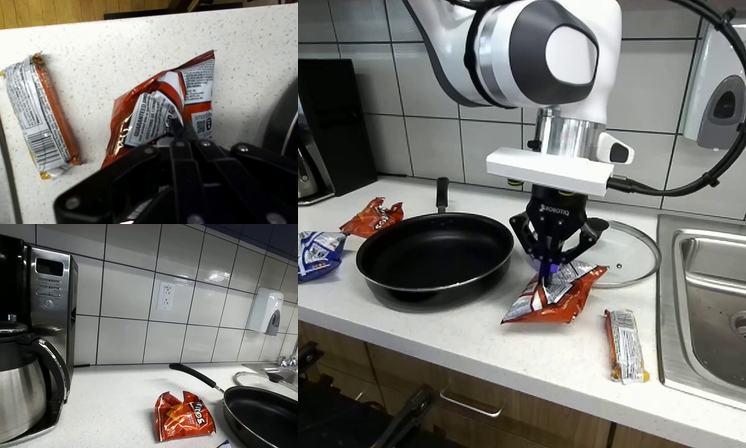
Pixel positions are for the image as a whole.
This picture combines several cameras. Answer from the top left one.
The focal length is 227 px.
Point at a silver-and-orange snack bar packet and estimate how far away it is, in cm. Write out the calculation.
Position in the image: (40, 118)
Opposite edges: (18, 62), (63, 172)
Size in the image = √((63 − 18)² + (172 − 62)²) = 119 px
Actual size ≈ 11.6 cm
Depth = focal length × actual size ÷ size in the image = 227 × 11.6 ÷ 119 = 22.1 cm
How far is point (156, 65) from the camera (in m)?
0.235
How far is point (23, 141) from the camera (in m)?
0.239
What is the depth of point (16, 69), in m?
0.210
